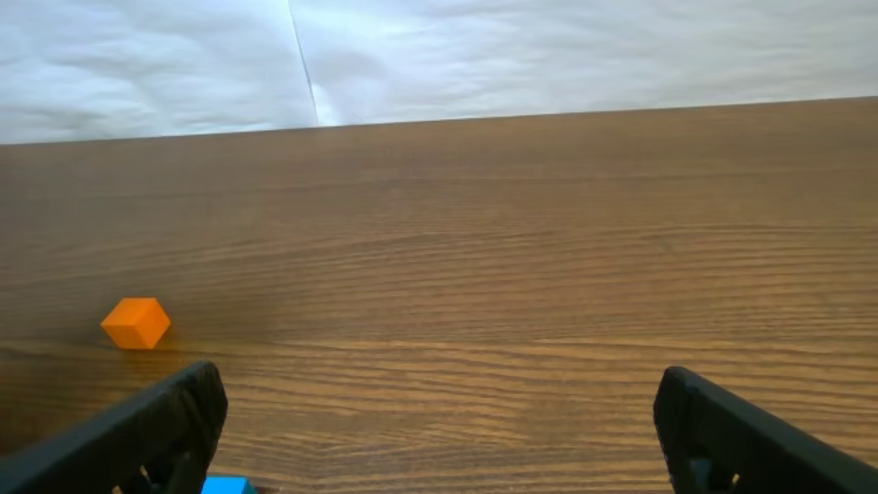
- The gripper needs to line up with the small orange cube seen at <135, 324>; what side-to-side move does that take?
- Left by 212 mm.
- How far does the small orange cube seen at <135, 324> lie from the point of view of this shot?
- Approximately 307 mm.
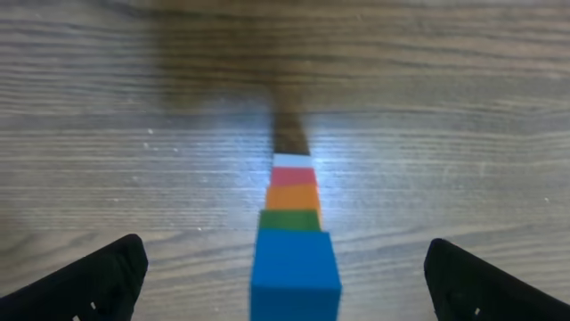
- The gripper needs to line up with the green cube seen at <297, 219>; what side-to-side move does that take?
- Right by 5 mm.
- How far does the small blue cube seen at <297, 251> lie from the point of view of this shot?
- Approximately 101 mm.
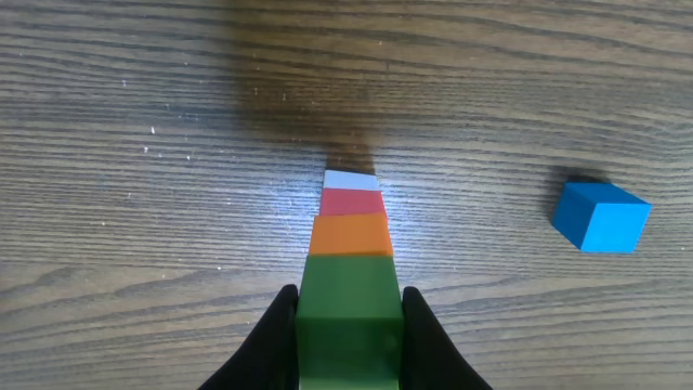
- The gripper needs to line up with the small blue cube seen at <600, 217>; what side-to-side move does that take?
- Right by 115 mm.
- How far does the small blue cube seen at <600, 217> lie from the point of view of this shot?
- Approximately 161 mm.
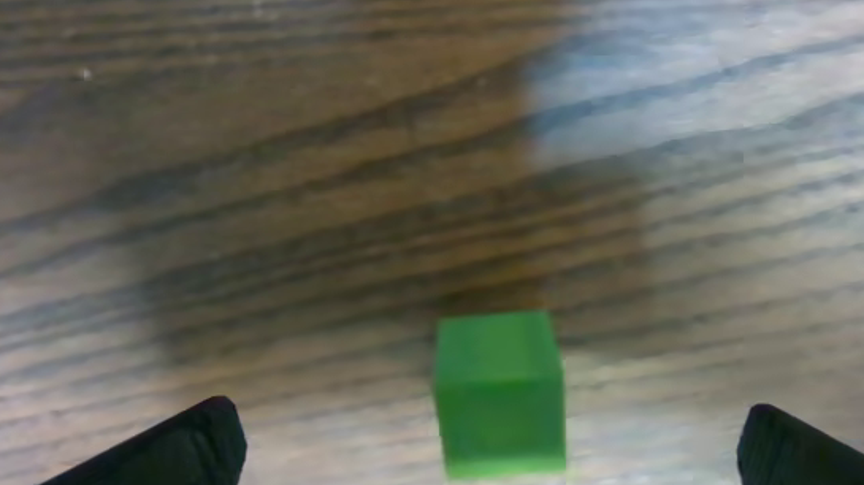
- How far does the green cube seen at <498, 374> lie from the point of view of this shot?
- Approximately 101 mm.
